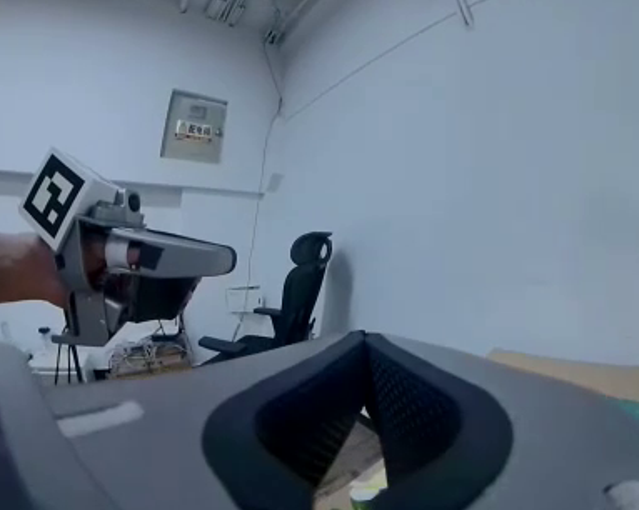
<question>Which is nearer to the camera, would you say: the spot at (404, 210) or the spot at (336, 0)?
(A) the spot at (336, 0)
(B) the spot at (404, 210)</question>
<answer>(B) the spot at (404, 210)</answer>
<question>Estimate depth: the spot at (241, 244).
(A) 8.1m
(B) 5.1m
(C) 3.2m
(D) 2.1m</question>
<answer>(D) 2.1m</answer>
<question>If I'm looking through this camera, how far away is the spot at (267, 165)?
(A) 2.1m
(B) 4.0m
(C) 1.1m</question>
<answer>(A) 2.1m</answer>
